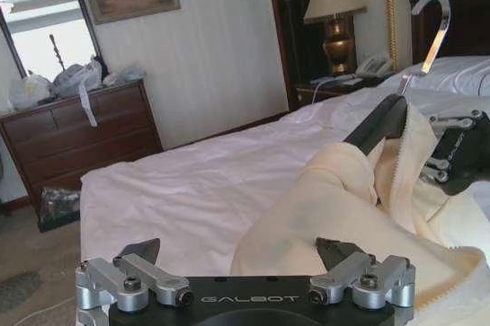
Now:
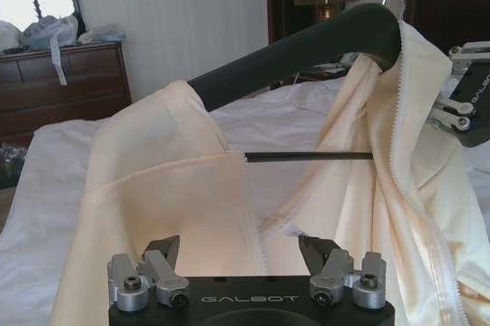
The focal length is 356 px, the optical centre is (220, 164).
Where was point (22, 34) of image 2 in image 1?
[52, 84]
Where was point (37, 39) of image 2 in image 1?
[66, 87]
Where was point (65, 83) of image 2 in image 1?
[95, 124]
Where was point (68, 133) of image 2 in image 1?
[116, 177]
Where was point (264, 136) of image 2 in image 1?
[298, 161]
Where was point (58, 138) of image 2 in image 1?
[107, 183]
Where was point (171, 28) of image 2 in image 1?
[186, 58]
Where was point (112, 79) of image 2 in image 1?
[138, 115]
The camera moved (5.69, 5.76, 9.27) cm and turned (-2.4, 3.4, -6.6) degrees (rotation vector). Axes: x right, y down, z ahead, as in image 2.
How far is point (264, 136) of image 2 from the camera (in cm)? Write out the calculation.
Same point in image 1: (298, 161)
Lens distortion: small
Corrected for the turn = (298, 161) rotated by (2.4, -3.4, 6.6) degrees = (277, 154)
Shift in y = 154 - 136 = 18 px
Pixels from centre = 154 - 164 = -10 px
Depth = (focal length * move down - pixels from centre * move ahead) / shift = (356 * 5.76 - (-10) * 9.27) / 18 = (2050.56 - (-92.7)) / 18 = 2143.26 / 18 = 119.1 cm
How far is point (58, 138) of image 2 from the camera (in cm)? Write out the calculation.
Same point in image 1: (107, 183)
Lens distortion: small
Corrected for the turn = (107, 183) rotated by (2.4, -3.4, 6.6) degrees = (83, 154)
Shift in x = 83 - 58 = 25 px
Pixels from centre = 83 - 220 = -137 px
Depth = (focal length * move right - pixels from centre * move ahead) / shift = (356 * 5.69 - (-137) * 9.27) / 25 = (2025.64 - (-1269.99)) / 25 = 3295.63 / 25 = 131.8 cm
